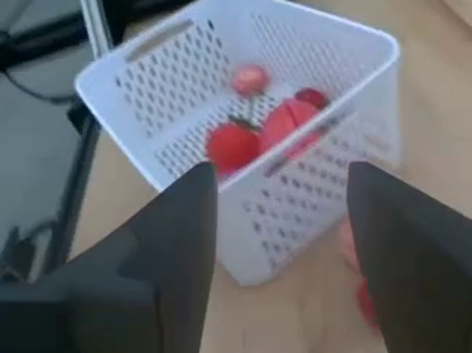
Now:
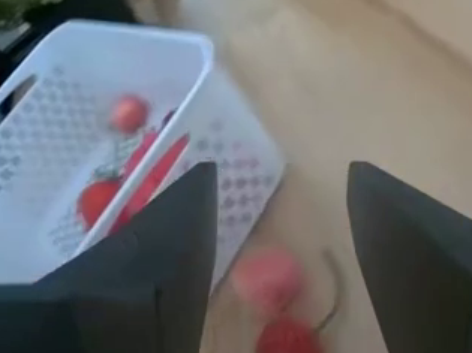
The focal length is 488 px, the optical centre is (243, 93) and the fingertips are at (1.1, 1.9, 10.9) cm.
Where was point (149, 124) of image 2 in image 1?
[266, 95]
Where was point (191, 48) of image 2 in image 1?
[381, 41]
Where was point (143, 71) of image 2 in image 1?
[290, 48]
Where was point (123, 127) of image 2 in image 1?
[242, 90]
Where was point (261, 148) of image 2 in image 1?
[392, 141]
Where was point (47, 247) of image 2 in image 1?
[155, 165]
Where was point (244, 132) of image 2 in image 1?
[383, 125]
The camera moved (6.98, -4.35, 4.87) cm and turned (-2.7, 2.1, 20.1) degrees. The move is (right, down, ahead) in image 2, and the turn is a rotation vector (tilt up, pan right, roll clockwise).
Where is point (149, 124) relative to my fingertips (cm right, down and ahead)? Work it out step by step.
In image 1: (266, 95)
Lens distortion: small
With the camera's turn undone = (266, 95) rotated by (2.7, -2.1, -20.1) degrees = (244, 68)
Disparity in x = 244 − 149 = 95 px
Pixels from centre = 244 − 243 = 1 px
Depth = (focal length × move right − pixels from centre × move ahead) ÷ disparity = (488 × 6.98 − 1 × 4.87) ÷ 95 = (3406.24 − 4.87) ÷ 95 = 3401.37 ÷ 95 = 35.8 cm
Right of the camera = (x − centre x) × depth ÷ focal length = (149 − 243) × 35.8 ÷ 488 = -6.9 cm
Down from the camera = (y − centre y) × depth ÷ focal length = (124 − 93) × 35.8 ÷ 488 = 2.3 cm
Offset = (right, down, depth) − fingertips = (-6.9, 2.3, 35.8) − (1.1, 1.9, 10.9) = (-8.0, 0.4, 24.9) cm
Is that point where the fingertips would close? no
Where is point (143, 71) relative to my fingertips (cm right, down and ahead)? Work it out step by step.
In image 1: (290, 48)
Lens distortion: small
With the camera's turn undone = (290, 48) rotated by (2.7, -2.1, -20.1) degrees = (250, 15)
Disparity in x = 250 − 143 = 107 px
Pixels from centre = 250 − 243 = 7 px
Depth = (focal length × move right − pixels from centre × move ahead) ÷ disparity = (488 × 6.98 − 7 × 4.87) ÷ 107 = (3406.24 − 34.09) ÷ 107 = 3372.15 ÷ 107 = 31.5 cm
Right of the camera = (x − centre x) × depth ÷ focal length = (143 − 243) × 31.5 ÷ 488 = -6.5 cm
Down from the camera = (y − centre y) × depth ÷ focal length = (71 − 93) × 31.5 ÷ 488 = -1.4 cm
Offset = (right, down, depth) − fingertips = (-6.5, -1.4, 31.5) − (1.1, 1.9, 10.9) = (-7.6, -3.3, 20.6) cm
Is that point where the fingertips would close? no
